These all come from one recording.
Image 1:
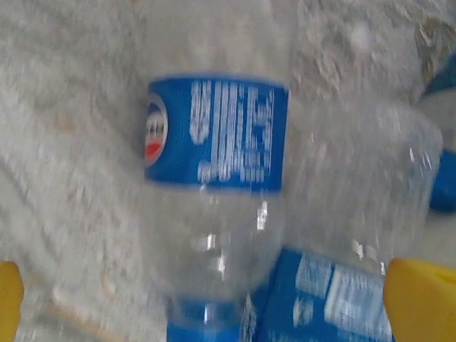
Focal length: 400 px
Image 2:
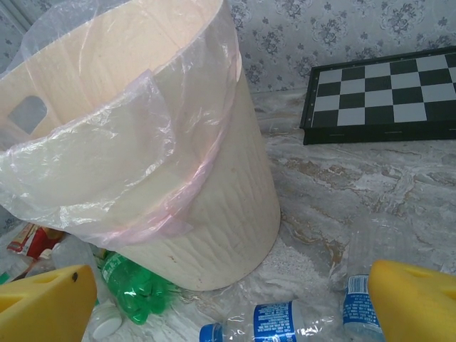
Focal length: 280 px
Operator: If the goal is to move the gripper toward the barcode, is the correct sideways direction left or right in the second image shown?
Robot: right
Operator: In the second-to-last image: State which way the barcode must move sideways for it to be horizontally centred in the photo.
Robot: left
